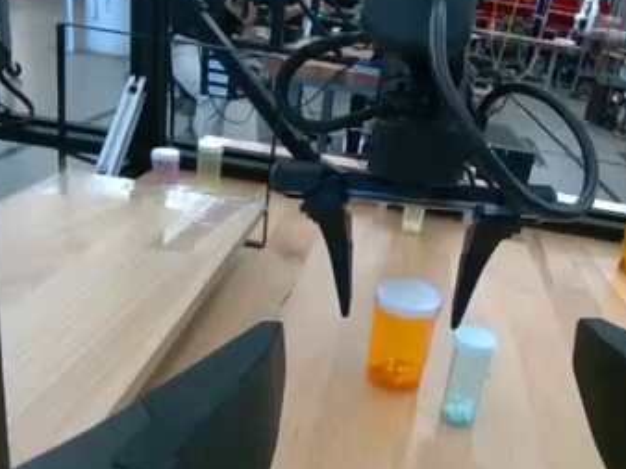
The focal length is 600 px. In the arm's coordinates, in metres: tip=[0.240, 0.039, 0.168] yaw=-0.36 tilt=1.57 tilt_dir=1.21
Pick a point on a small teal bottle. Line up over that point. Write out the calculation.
Small teal bottle: pixel (475, 342)
Where the gripper would land: below the picture
Error right in the picture ≈ 0.060 m
Error up in the picture ≈ 0.227 m
Picture right, in the arm's axes = (cos(yaw), sin(yaw)) = (cos(-0.36), sin(-0.36)) = (0.936, -0.352)
Picture up, in the arm's axes = (-sin(yaw), cos(yaw)) = (0.352, 0.936)
Move = error right * picture right + error up * picture up = 0.060 * (0.936, -0.352) + 0.227 * (0.352, 0.936) = (0.136, 0.191) m
New position = tip + move = (0.240, 0.039) + (0.136, 0.191) = (0.376, 0.230) m
Length of the move = sqrt(0.136^2 + 0.191^2) = 0.234 m
Already lined up (within 0.02 m)? 0.234 >= 0.02, so no
